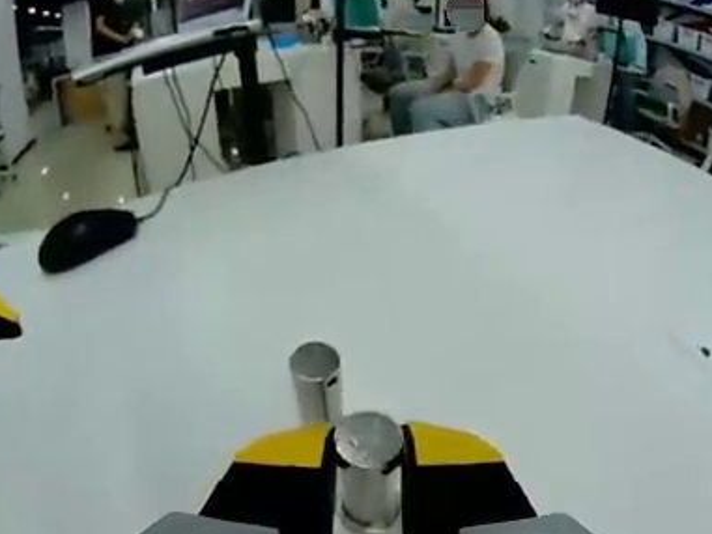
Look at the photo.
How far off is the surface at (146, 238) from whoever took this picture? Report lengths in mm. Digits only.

344

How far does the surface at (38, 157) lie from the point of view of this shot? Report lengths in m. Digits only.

3.046

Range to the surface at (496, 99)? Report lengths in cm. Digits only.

197.7

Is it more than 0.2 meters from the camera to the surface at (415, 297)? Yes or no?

Yes

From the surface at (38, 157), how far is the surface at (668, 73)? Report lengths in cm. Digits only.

707.1

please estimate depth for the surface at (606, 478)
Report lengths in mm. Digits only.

153

